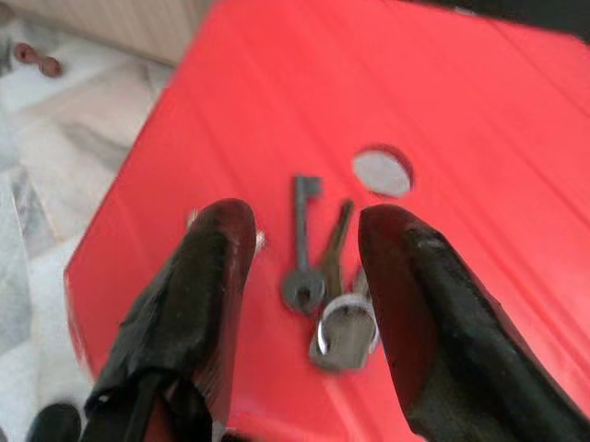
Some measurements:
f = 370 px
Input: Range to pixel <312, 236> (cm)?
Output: 17.2 centimeters
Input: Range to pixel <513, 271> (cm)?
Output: 16.5 centimeters
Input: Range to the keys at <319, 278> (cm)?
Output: 15.9 centimeters
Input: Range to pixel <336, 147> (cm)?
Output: 19.4 centimeters
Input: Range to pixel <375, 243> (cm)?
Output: 8.7 centimeters
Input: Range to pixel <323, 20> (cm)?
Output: 23.4 centimeters
